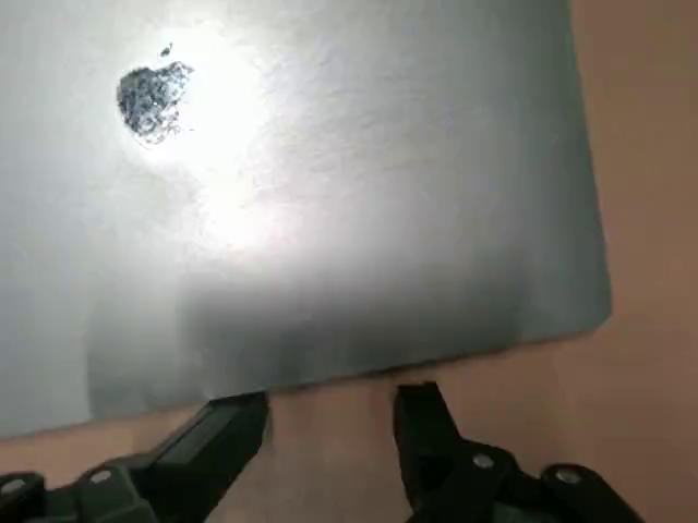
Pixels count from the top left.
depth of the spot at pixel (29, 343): 144 millimeters
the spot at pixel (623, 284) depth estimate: 150 millimeters
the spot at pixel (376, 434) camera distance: 148 millimeters
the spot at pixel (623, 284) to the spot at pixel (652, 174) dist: 41 millimeters
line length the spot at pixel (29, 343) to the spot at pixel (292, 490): 104 millimeters
